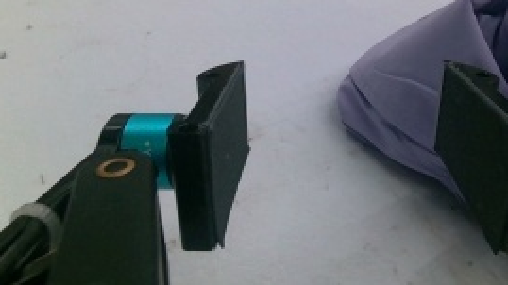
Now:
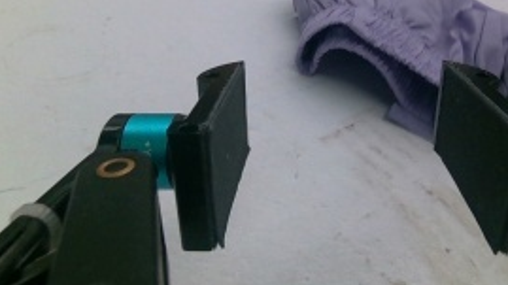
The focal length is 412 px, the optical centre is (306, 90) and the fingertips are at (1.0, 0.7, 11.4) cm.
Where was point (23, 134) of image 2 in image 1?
[78, 142]
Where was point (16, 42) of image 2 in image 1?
[66, 54]
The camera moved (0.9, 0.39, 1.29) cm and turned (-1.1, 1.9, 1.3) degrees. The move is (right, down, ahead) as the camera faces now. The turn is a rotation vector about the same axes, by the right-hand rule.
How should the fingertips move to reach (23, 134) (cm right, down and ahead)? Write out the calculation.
Same point in image 1: (78, 142)
Lens distortion: small
Corrected for the turn = (78, 142) rotated by (1.1, -1.9, -1.3) degrees = (62, 140)
Parallax in x = 62 − 23 = 39 px
Pixels from centre = 62 − 306 = -244 px
Depth = (focal length × move right − pixels from centre × move ahead) ÷ parallax = (412 × 0.9 − (-244) × 1.29) ÷ 39 = (370.8 − (-314.76)) ÷ 39 = 685.56 ÷ 39 = 17.6 cm
Right of the camera = (x − centre x) × depth ÷ focal length = (23 − 306) × 17.6 ÷ 412 = -12.1 cm
Down from the camera = (y − centre y) × depth ÷ focal length = (134 − 90) × 17.6 ÷ 412 = 1.9 cm
From the fingertips = (right, down, depth) − fingertips = (-12.1, 1.9, 17.6) − (1.0, 0.7, 11.4) = (-13.1, 1.2, 6.2) cm
Is that point where the fingertips would close? no
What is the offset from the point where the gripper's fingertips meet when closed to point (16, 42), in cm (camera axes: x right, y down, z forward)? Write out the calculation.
Same point in image 1: (66, 54)
Lens distortion: small
Corrected for the turn = (66, 54) rotated by (1.1, -1.9, -1.3) degrees = (46, 51)
Parallax in x = 46 − 16 = 30 px
Pixels from centre = 46 − 306 = -260 px
Depth = (focal length × move right − pixels from centre × move ahead) ÷ parallax = (412 × 0.9 − (-260) × 1.29) ÷ 30 = (370.8 − (-335.4)) ÷ 30 = 706.2 ÷ 30 = 23.5 cm
Right of the camera ≈ -16.8 cm
Down from the camera ≈ -2.8 cm
From the fingertips = (right, down, depth) − fingertips = (-16.8, -2.8, 23.5) − (1.0, 0.7, 11.4) = (-17.8, -3.5, 12.1) cm
Is that point where the fingertips would close? no
